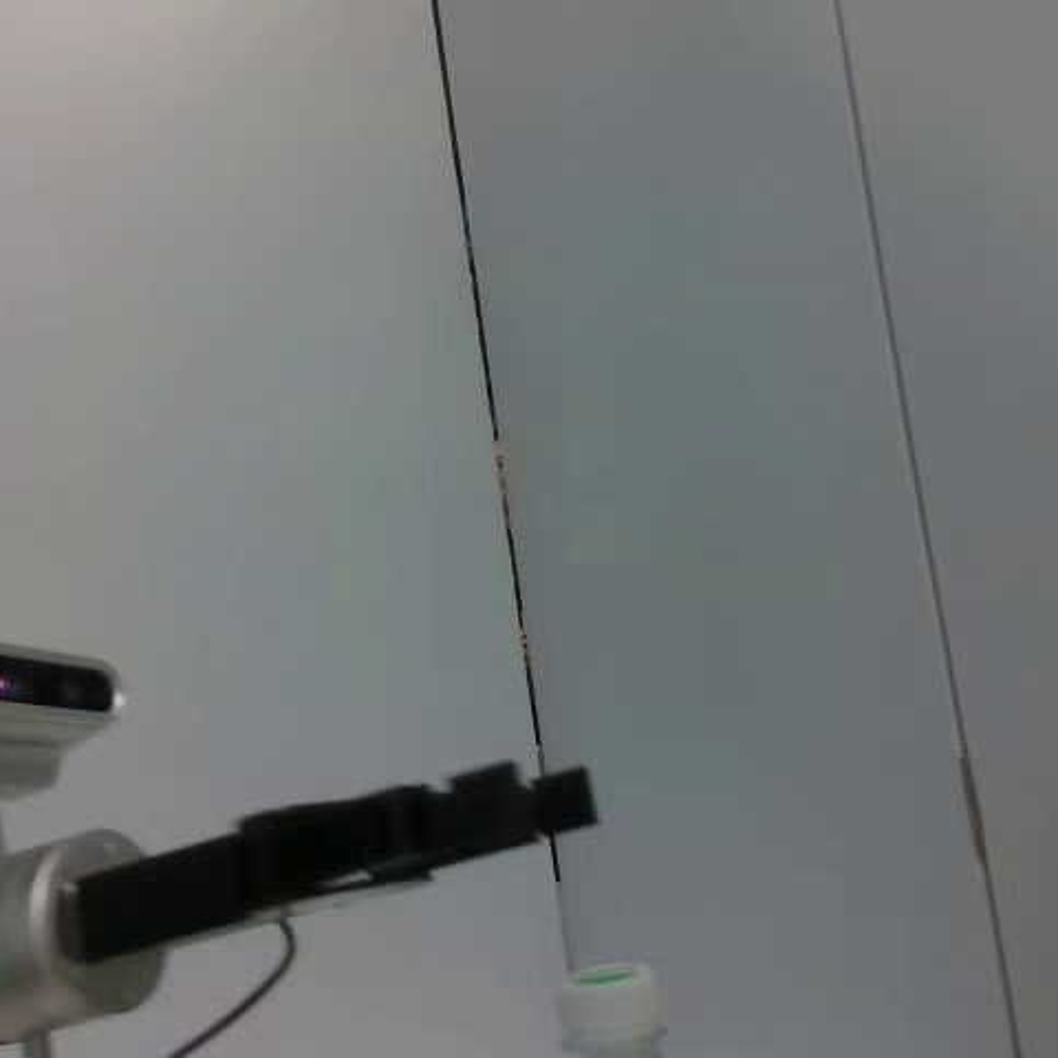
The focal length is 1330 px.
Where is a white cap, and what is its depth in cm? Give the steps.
Pixel: (609, 1003)
Opposite edges: (561, 1015), (659, 996)
Size in pixels = sqrt((659 - 561)^2 + (1015 - 996)^2) = 100 px
Actual size ≈ 3.1 cm
Depth = focal length * actual size / size in pixels = 1330 * 3.1 / 100 = 41.2 cm
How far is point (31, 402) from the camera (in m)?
0.817
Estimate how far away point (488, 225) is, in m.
0.963
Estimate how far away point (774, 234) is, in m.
0.702
